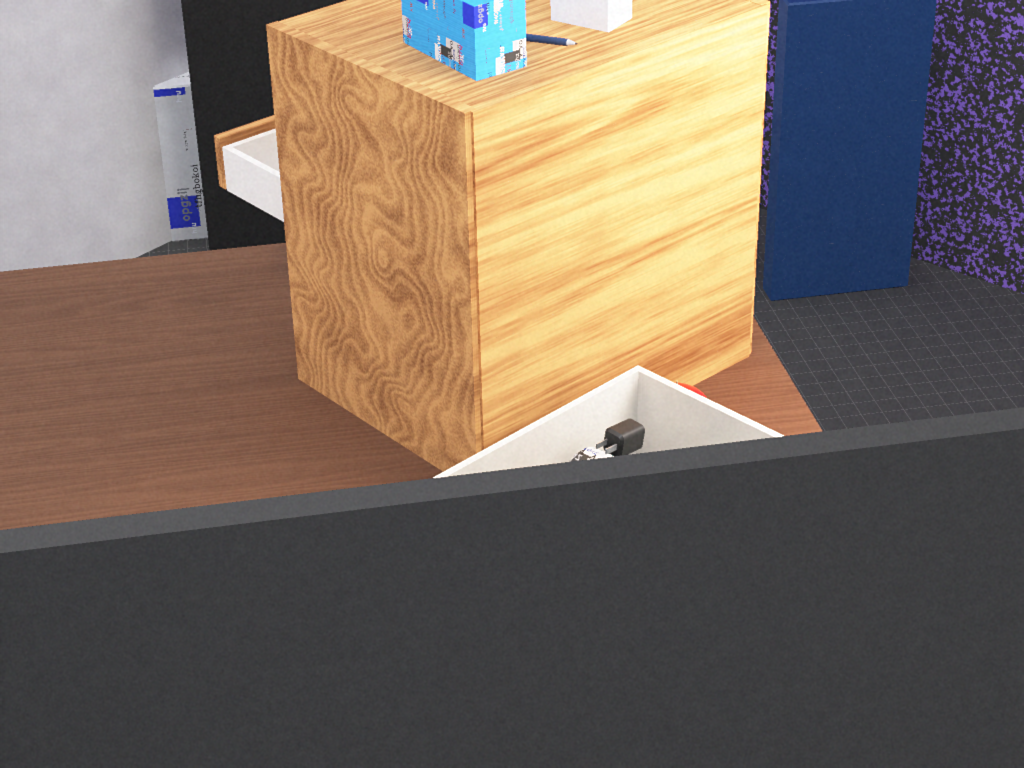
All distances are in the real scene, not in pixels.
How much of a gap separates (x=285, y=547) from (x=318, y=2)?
3.31 meters

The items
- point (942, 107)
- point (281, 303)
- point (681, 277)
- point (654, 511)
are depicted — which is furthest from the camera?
point (942, 107)

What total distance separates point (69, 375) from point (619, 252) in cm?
67.5

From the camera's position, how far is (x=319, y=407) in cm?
214.2

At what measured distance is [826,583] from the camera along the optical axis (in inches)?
41.30

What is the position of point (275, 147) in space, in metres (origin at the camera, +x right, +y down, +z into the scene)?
(-0.276, -0.276, 2.225)

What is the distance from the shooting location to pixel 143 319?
232.2cm

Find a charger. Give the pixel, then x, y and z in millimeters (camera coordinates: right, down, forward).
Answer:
(623, 438), at (110, 54, 1884)

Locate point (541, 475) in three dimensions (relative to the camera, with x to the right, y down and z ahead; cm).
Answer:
(1.5, 4.7, 99.0)

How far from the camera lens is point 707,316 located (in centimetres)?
213.6

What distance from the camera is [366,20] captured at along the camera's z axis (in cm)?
197.9

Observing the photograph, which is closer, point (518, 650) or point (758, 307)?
point (518, 650)

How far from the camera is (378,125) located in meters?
1.88

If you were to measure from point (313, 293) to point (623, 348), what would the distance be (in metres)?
0.35

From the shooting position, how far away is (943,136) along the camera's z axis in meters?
4.23

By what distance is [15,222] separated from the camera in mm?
4185

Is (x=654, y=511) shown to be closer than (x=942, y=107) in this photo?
Yes

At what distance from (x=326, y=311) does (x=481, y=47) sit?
403mm
